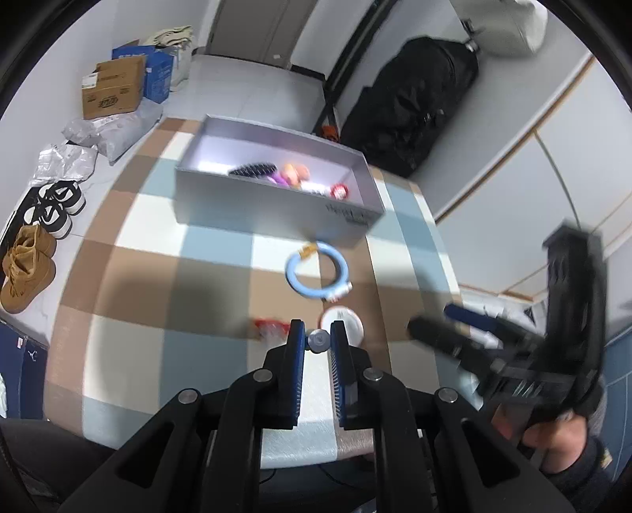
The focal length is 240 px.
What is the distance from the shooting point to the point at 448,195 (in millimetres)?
450

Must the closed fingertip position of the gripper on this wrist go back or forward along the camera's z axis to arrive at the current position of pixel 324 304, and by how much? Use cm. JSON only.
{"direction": "forward", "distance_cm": 7.8}

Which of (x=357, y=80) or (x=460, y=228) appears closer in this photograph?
(x=460, y=228)

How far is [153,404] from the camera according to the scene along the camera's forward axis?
116mm

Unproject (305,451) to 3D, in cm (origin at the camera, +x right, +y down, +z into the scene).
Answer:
(-0.7, 13.1, 13.8)

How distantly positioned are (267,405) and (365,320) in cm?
16.1

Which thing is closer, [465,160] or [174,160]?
[174,160]

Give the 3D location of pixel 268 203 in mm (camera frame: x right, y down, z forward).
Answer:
(-37, -52, 186)

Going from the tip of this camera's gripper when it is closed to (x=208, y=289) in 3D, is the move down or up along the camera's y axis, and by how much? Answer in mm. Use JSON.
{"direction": "up", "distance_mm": 19}

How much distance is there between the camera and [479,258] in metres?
0.65

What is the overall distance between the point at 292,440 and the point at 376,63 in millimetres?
1312

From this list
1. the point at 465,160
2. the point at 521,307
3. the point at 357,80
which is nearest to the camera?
the point at 465,160

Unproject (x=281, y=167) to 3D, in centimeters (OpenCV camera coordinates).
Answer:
(-3.8, -11.6, 25.8)

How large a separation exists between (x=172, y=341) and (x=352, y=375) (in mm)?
132

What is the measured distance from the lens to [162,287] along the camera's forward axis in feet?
0.52

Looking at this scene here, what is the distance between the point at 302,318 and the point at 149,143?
0.27 metres

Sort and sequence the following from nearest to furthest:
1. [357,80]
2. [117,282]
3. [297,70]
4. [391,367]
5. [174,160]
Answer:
[117,282], [391,367], [174,160], [357,80], [297,70]

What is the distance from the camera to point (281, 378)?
0.254 feet

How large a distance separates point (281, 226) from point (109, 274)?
156 mm

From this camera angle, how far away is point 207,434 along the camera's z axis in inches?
2.44

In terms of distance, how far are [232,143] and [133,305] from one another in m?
0.18

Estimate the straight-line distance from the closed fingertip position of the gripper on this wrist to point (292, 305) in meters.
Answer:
0.07

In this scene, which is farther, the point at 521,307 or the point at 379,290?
the point at 521,307

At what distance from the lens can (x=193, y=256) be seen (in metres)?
0.18

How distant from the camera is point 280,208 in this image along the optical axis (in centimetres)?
19.2

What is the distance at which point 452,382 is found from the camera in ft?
0.71

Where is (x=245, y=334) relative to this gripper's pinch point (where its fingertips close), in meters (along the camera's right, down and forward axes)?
(-0.051, 0.013, 0.039)
